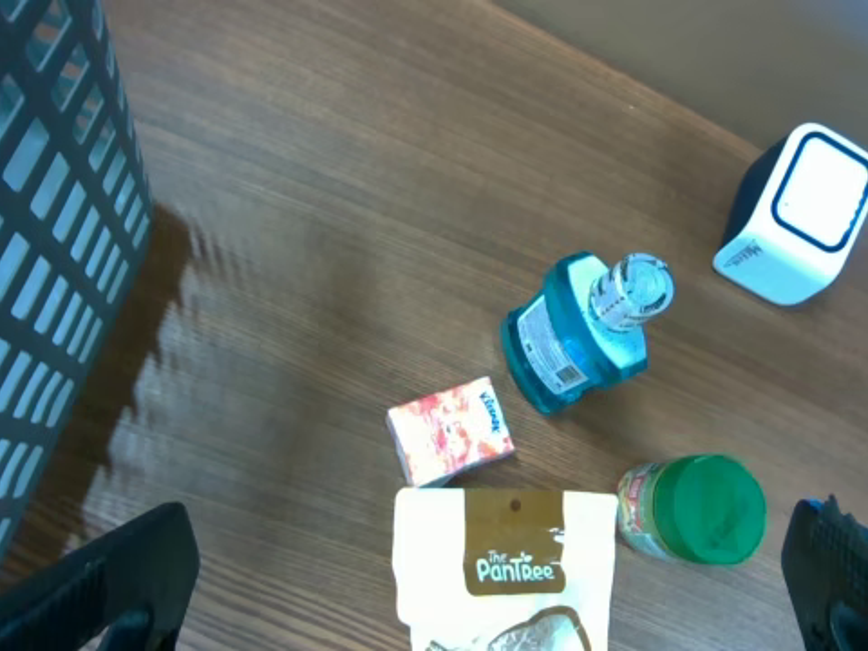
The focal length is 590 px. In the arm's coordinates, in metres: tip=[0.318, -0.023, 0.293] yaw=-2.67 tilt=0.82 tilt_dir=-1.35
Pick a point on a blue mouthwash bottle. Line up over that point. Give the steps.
Blue mouthwash bottle: pixel (574, 331)
Spot straight below the gripper: (365, 527)
Offset right in the picture ~ 0.096 m
Offset up in the picture ~ 0.102 m
Picture right, in the arm's axes = (cos(yaw), sin(yaw)) = (cos(-2.67), sin(-2.67)) = (-0.891, -0.454)
Picture up, in the arm's axes = (-sin(yaw), cos(yaw)) = (0.454, -0.891)
Move = offset right * picture right + offset up * picture up = 0.096 * (-0.891, -0.454) + 0.102 * (0.454, -0.891) = (-0.039, -0.134) m
New position = tip + move = (0.318, -0.023) + (-0.039, -0.134) = (0.279, -0.157) m
Distance to move = sqrt((-0.039)**2 + (-0.134)**2) = 0.140 m
Lined up to begin with (within 0.02 m)? 0.140 >= 0.02, so no
